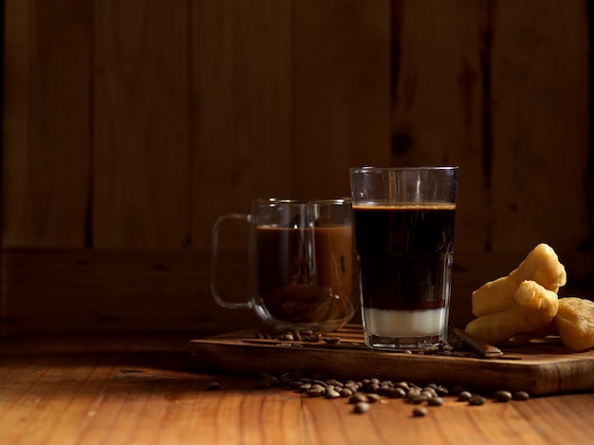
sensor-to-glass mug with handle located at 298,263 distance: 1.09 meters
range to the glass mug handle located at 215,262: 1.14 meters
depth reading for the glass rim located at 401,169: 0.99 meters
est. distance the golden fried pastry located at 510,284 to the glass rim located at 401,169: 0.13 meters
